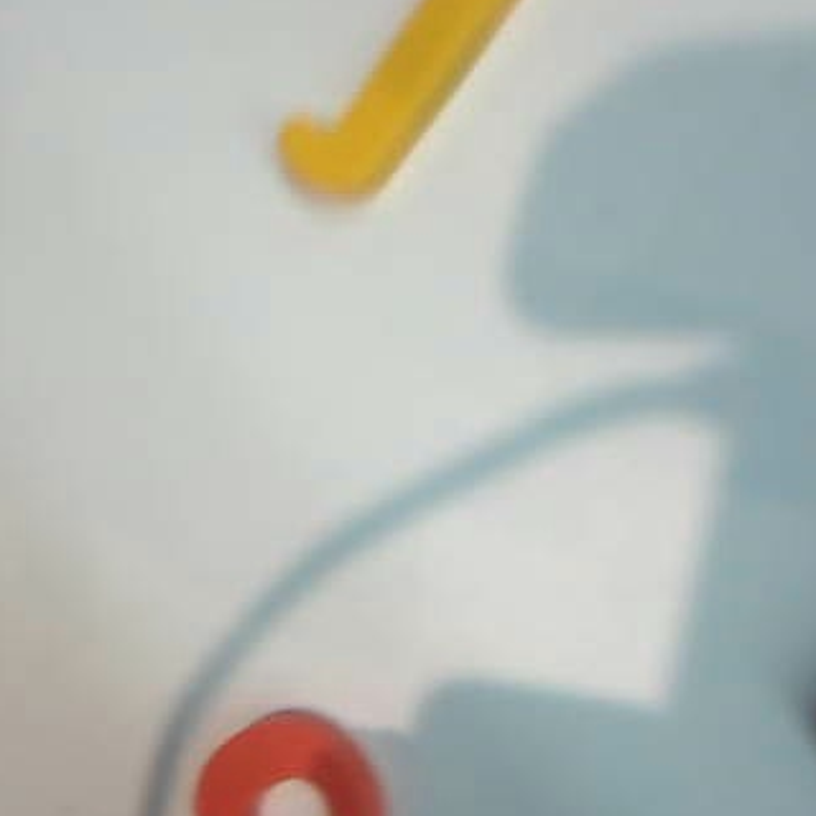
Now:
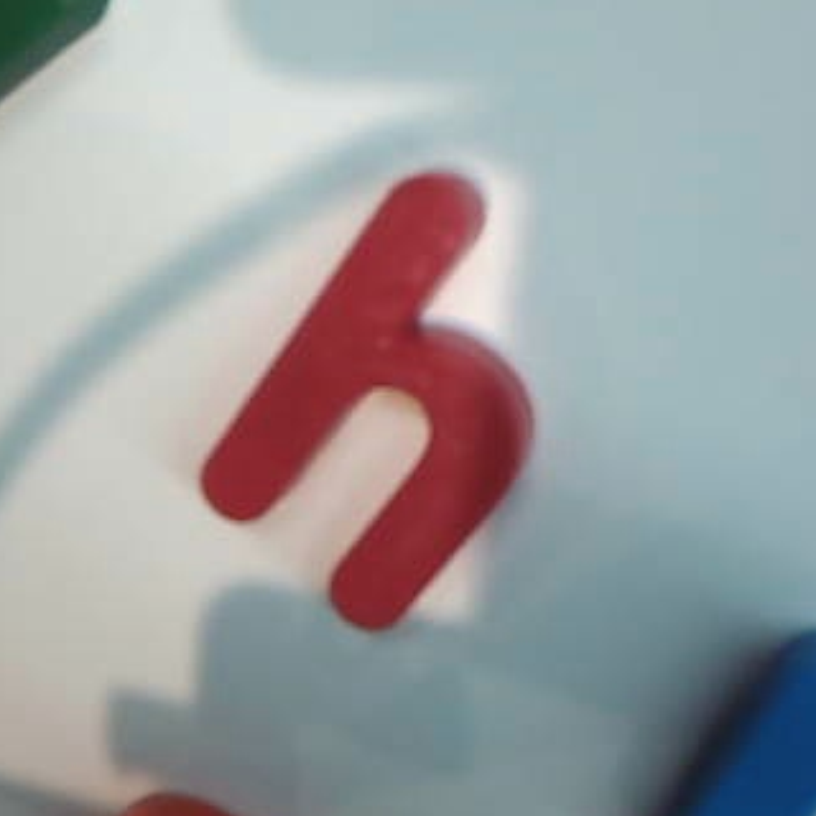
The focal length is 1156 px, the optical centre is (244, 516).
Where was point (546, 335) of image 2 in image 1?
out of view
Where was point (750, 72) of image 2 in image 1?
out of view
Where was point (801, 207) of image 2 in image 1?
out of view
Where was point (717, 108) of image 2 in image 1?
out of view
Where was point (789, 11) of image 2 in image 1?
out of view
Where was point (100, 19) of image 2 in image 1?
out of view
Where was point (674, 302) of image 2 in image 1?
out of view
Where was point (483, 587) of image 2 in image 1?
out of view
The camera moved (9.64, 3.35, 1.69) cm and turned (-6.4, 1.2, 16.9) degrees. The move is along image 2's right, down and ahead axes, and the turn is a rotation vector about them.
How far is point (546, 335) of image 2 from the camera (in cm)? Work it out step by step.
In image 1: out of view, so can't triangulate
Estimated depth ≈ 8.5 cm
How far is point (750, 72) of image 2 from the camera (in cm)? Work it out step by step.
In image 1: out of view, so can't triangulate
Estimated depth ≈ 7.5 cm
